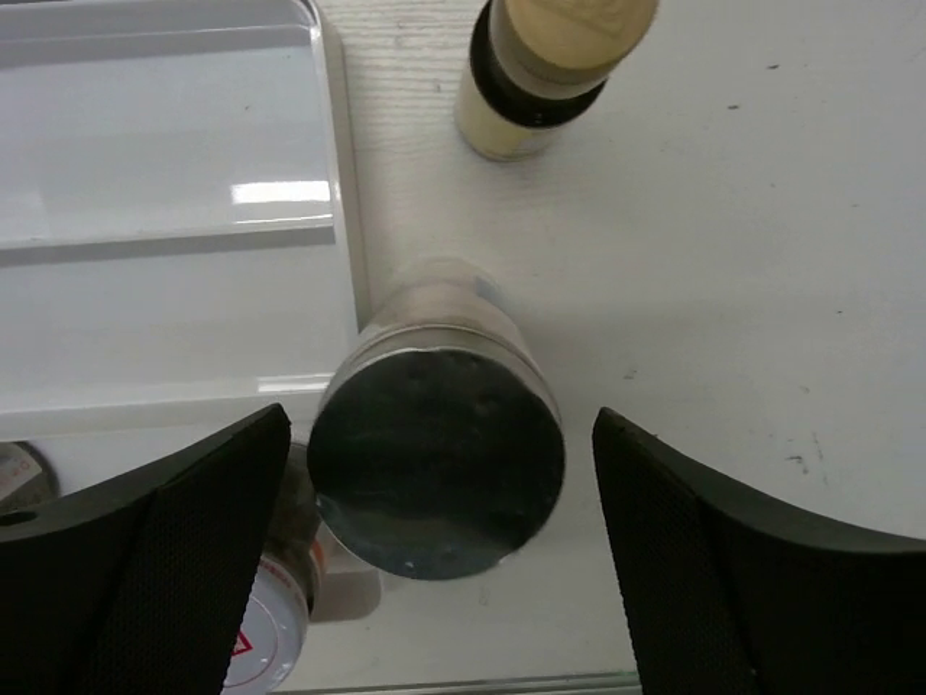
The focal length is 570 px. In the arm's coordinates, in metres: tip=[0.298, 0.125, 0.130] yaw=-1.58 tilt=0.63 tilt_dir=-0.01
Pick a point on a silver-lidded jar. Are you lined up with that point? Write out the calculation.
Silver-lidded jar: at (439, 456)
Going straight down, the gripper lands at: (439, 419)
Error right in the image ≈ 0.001 m
Error up in the image ≈ 0.002 m
Image right, in the arm's axes = (cos(yaw), sin(yaw)) = (cos(-1.58), sin(-1.58)) = (-0.009, -1.000)
Image up, in the arm's axes = (-sin(yaw), cos(yaw)) = (1.000, -0.009)
Move = error right × image right + error up × image up = 0.001 × (-0.009, -1.000) + 0.002 × (1.000, -0.009) = (0.002, -0.001) m
Goal = tip + move = (0.298, 0.125) + (0.002, -0.001) = (0.300, 0.124) m
Distance to move = √(0.002² + (-0.001)²) = 0.002 m
Lined up (within 0.02 m)? 0.002 < 0.02, so yes
